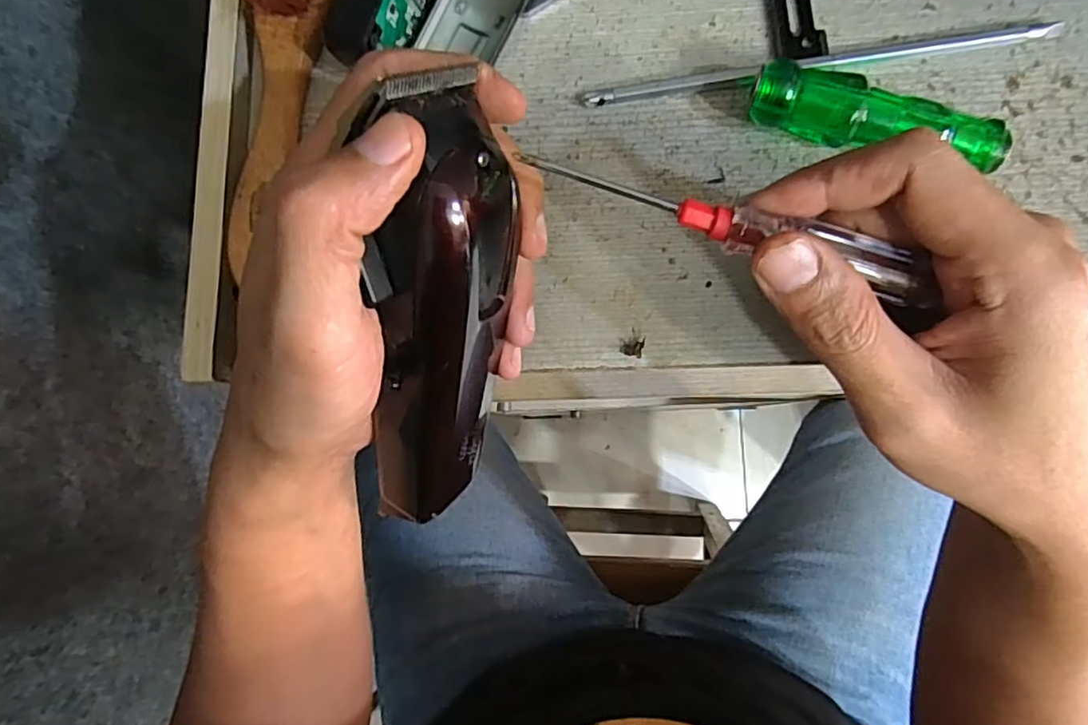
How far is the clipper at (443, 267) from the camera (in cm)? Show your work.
Edge pixels: (395, 74), (438, 516)
Physical span ≈ 14.9 cm
Apparent span = √((438 - 395)² + (516 - 74)²) = 444 px
Focal length ≈ 620 px
Depth = focal length · physical span / apparent span = 620 · 14.9 / 444 = 20.8 cm
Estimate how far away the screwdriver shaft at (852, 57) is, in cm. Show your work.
Edge pixels: (581, 99), (1065, 26)
Physical span ≈ 19.9 cm
Apparent span = √((1065 - 581)² + (99 - 26)²) = 489 px
Depth = focal length · physical span / apparent span = 620 · 19.9 / 489 = 25.2 cm
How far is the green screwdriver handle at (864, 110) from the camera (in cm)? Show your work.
Edge pixels: (751, 92), (1013, 142)
Physical span ≈ 10.2 cm
Apparent span = √((1013 - 751)² + (142 - 92)²) = 267 px
Depth = focal length · physical span / apparent span = 620 · 10.2 / 267 = 23.7 cm
